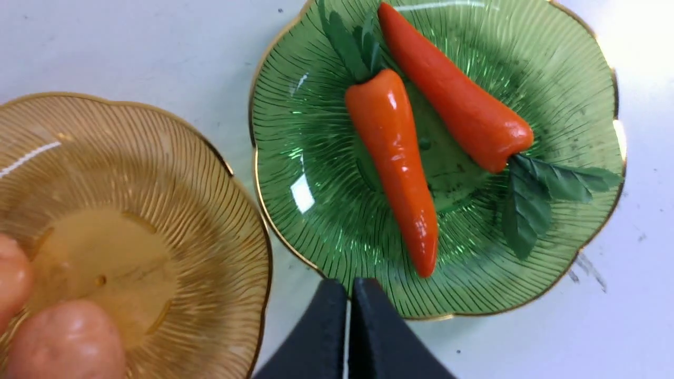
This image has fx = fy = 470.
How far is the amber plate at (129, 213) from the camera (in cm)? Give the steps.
Physical size ≈ 17.5 cm
Opposite edges: (11, 236), (268, 236)
Apparent size = 268 - 11 = 257 px
Depth = focal length * physical size / apparent size = 470 * 17.5 / 257 = 32.0 cm
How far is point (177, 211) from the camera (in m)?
0.335
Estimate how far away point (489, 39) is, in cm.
35.9
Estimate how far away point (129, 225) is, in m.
0.338
